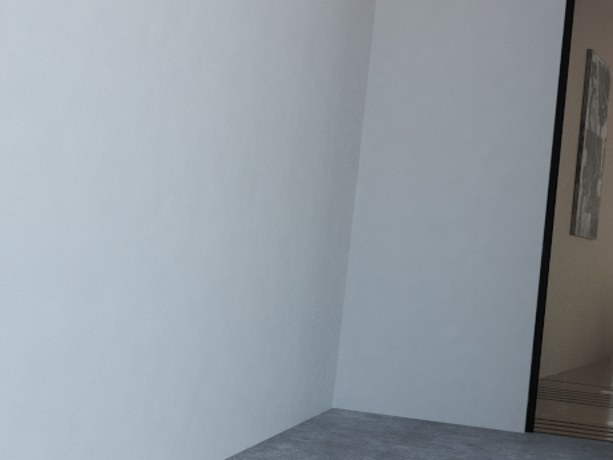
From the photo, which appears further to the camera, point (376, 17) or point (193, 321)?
point (376, 17)

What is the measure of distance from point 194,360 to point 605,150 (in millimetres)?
5491

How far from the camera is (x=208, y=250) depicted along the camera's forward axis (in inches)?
123

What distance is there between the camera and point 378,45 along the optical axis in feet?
15.4

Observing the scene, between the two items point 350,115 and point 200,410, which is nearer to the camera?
point 200,410

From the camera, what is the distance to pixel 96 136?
7.92 feet

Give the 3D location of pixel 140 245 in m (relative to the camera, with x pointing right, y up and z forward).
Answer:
(-0.37, -0.03, 2.69)

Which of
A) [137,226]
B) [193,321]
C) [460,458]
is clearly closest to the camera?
[137,226]

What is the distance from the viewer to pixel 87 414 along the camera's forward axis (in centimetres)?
252

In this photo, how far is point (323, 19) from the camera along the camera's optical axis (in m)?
3.98

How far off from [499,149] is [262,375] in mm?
1453

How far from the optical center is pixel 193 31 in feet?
9.37

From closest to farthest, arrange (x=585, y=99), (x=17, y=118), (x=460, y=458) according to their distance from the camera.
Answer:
1. (x=17, y=118)
2. (x=460, y=458)
3. (x=585, y=99)

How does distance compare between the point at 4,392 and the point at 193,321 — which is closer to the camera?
the point at 4,392

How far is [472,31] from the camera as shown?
461 centimetres

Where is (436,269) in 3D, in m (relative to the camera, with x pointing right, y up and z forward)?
(0.52, -0.15, 4.62)

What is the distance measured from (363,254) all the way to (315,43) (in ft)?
3.56

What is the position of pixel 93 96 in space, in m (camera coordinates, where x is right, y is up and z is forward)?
(-0.42, 0.27, 2.38)

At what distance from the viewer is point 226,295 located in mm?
3308

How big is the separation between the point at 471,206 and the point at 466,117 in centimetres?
36

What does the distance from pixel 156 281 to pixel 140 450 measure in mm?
398

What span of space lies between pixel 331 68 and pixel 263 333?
3.38 ft

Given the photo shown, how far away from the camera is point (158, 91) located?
2695mm
